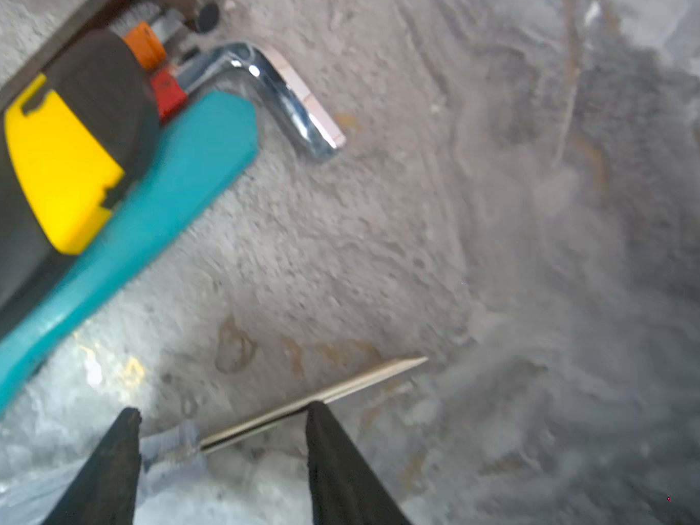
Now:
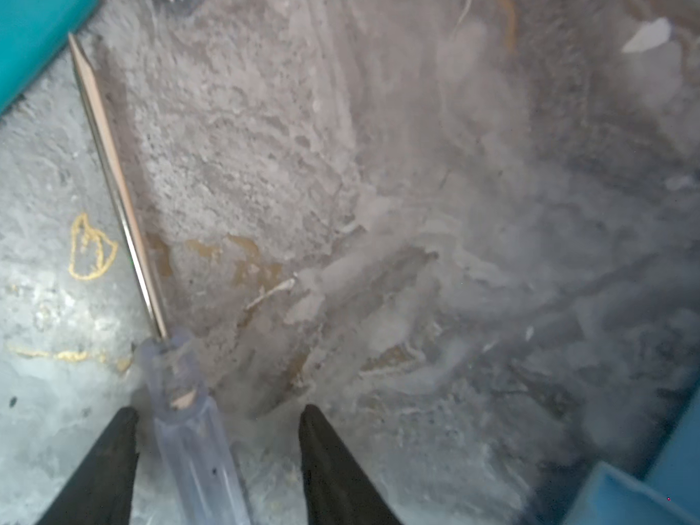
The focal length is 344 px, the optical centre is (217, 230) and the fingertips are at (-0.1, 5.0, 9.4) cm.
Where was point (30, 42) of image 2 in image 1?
[208, 187]
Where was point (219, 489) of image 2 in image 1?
out of view
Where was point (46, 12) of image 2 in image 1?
[221, 166]
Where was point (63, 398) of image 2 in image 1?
[200, 480]
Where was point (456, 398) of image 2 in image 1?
[575, 511]
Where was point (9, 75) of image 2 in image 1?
[188, 210]
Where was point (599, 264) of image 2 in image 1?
out of view
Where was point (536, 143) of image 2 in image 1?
[633, 270]
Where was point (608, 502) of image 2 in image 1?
out of view
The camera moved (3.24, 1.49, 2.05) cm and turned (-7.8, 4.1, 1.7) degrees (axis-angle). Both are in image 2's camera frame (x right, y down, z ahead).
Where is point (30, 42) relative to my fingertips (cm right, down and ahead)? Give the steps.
In image 1: (208, 187)
Lens distortion: small
Corrected for the turn = (208, 187) rotated by (7.8, -4.1, -1.7) degrees = (181, 139)
Parallax in x = 181 - 30 = 151 px
Pixels from centre = 181 - 217 = -36 px
Depth = (focal length * move right - pixels from centre * move ahead) / parallax = (344 * 3.24 - (-36) * 2.05) / 151 = (1114.56 - (-73.8)) / 151 = 1188.36 / 151 = 7.9 cm
Right of the camera ~ -4.2 cm
Down from the camera ~ -4.0 cm
From the fingertips = (right, down, depth) - fingertips = (-4.2, -4.0, 7.9) - (-0.1, 5.0, 9.4) = (-4.1, -9.0, -1.5) cm
Between the fingers? no
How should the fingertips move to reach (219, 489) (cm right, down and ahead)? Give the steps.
In image 1: out of view, so can't triangulate
Estimated depth ~ 9.9 cm
Right of the camera ~ 0.1 cm
Down from the camera ~ 7.0 cm
From the fingertips = (right, down, depth) - fingertips = (0.1, 7.0, 9.9) - (-0.1, 5.0, 9.4) = (0.2, 2.0, 0.5) cm
Between the fingers? no
